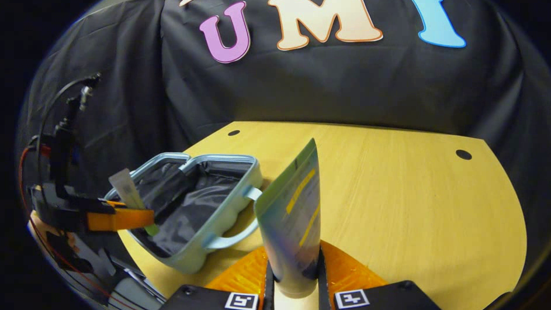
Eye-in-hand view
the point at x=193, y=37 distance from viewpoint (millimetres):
666
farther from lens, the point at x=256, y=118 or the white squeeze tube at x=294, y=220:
point at x=256, y=118
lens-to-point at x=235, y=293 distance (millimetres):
64
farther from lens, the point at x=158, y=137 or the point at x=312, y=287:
point at x=158, y=137
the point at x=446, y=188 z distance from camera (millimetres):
273
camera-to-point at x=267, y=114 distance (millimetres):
757
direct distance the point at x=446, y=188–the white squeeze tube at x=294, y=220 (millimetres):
410
